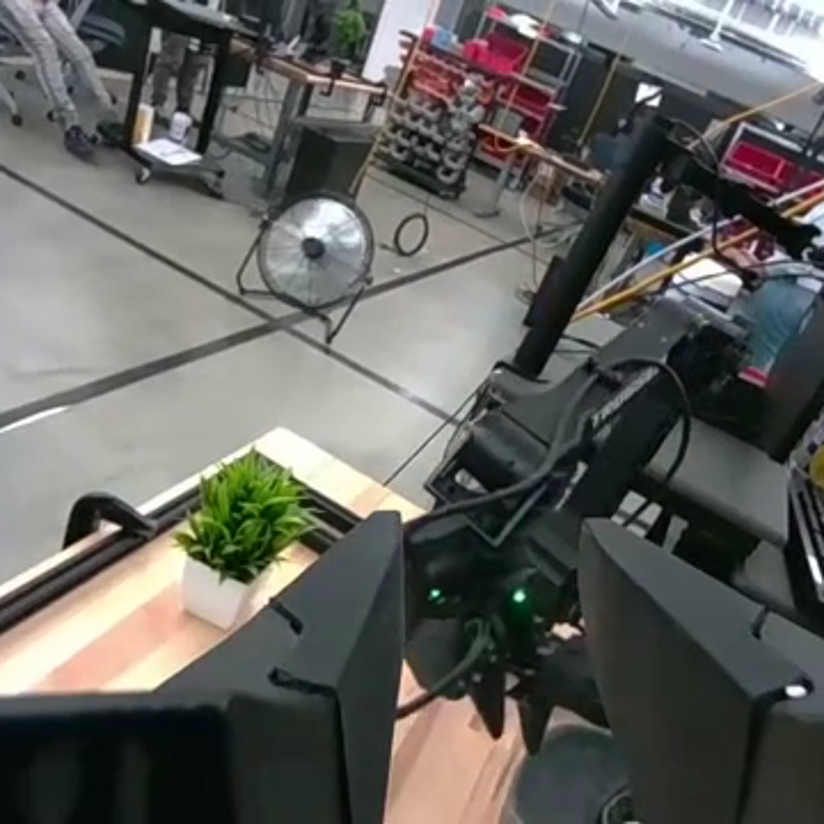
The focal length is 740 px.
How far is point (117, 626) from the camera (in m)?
0.643
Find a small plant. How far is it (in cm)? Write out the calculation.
Location: (248, 523)
Edge pixels: (199, 562), (288, 473)
Size in the image = √((288 − 199)² + (562 − 473)²) = 126 px
True size ≈ 10.8 cm
Depth = focal length × true size ÷ size in the image = 740 × 10.8 ÷ 126 = 63.4 cm
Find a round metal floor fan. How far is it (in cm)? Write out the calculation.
Location: (314, 248)
Edge pixels: (262, 226), (365, 286)
Size in the image = √((365 − 262)² + (286 − 226)²) = 119 px
True size ≈ 52.9 cm
Depth = focal length × true size ÷ size in the image = 740 × 52.9 ÷ 119 = 329.0 cm
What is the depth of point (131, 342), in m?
2.742
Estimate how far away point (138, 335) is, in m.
2.811
